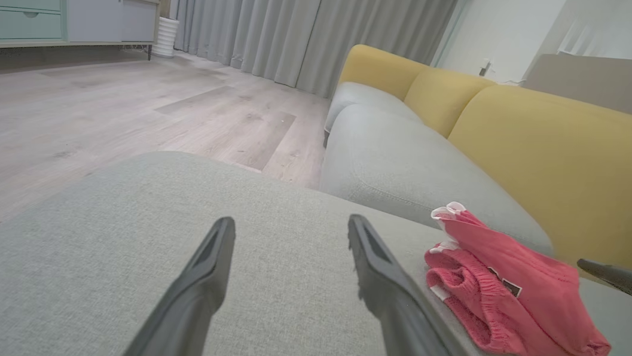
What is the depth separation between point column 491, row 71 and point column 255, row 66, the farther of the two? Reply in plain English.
Point column 255, row 66 sits deeper in the scene than point column 491, row 71, by 156 cm.

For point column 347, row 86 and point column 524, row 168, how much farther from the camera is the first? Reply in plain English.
Behind point column 524, row 168, at a greater camera distance, sits point column 347, row 86, by 137 cm.

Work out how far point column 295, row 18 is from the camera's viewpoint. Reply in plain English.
In this image, the depth of point column 295, row 18 is roughly 350 cm.

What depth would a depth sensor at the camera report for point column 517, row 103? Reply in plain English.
In this image, the depth of point column 517, row 103 is roughly 123 cm.

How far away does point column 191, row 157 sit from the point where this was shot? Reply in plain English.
The range from the camera to point column 191, row 157 is 49 cm.

